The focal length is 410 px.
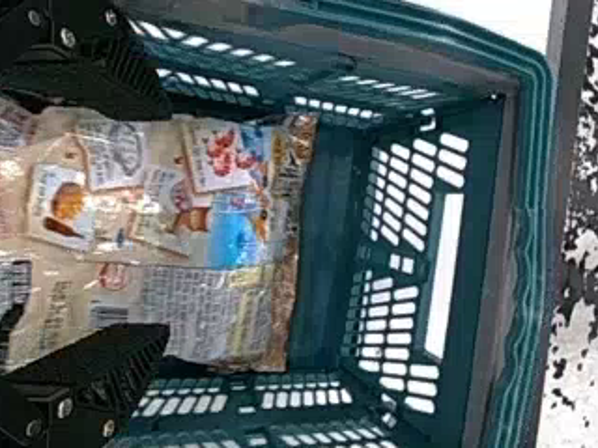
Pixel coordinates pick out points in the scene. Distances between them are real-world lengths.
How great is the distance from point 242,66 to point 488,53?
109 mm

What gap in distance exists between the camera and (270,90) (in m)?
0.23

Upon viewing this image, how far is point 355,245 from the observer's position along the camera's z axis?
306 millimetres

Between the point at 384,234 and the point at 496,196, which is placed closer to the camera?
the point at 496,196

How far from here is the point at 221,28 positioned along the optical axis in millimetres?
152

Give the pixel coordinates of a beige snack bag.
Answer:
[116, 280]

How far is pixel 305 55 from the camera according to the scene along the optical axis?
0.17 m

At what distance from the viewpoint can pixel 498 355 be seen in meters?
0.17

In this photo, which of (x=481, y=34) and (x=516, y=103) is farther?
(x=516, y=103)

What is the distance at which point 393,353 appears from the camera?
0.814ft

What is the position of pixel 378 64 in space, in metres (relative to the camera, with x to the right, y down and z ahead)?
(0.033, -0.067, 0.168)

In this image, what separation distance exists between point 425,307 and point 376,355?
6.0cm

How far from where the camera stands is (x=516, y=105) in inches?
6.77

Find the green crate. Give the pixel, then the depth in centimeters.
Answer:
(518,252), 16.6 centimeters

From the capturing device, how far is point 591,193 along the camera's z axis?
1427 mm

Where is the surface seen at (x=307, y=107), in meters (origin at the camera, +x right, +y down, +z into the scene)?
(0.006, -0.075, 0.260)

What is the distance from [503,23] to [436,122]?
0.18 meters

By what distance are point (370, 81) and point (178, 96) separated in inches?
5.23
